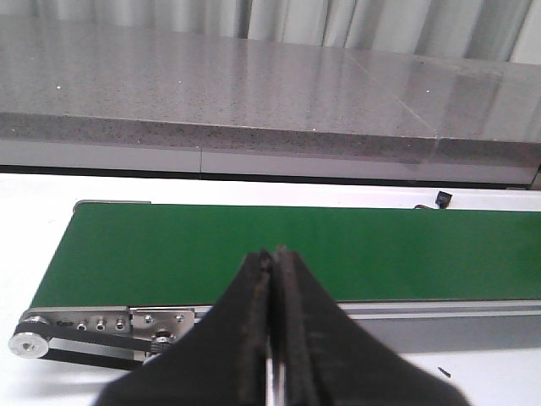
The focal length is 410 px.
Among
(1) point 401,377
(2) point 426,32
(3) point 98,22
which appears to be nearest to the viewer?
(1) point 401,377

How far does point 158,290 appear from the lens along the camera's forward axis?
1.168ft

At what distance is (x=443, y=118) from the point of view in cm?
74.8

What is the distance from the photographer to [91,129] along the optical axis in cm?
59.1

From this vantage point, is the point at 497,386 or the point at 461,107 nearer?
the point at 497,386

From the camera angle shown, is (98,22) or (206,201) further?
(98,22)

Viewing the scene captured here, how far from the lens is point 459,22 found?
127.4 centimetres

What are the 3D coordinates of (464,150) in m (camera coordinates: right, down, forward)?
(0.316, -0.054, 0.682)

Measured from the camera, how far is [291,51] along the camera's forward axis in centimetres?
111.1

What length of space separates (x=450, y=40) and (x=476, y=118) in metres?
0.655

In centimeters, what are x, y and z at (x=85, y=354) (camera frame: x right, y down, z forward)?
(-14.7, 13.5, 33.2)

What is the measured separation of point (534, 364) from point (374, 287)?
0.190m

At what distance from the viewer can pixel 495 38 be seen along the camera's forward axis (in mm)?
1292

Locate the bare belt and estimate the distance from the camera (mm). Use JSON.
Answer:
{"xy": [169, 254], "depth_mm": 398}

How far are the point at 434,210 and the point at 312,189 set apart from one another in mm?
204

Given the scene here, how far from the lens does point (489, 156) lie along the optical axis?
2.276 ft

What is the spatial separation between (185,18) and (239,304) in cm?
118.8

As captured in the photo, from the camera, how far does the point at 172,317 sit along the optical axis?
34.3 cm
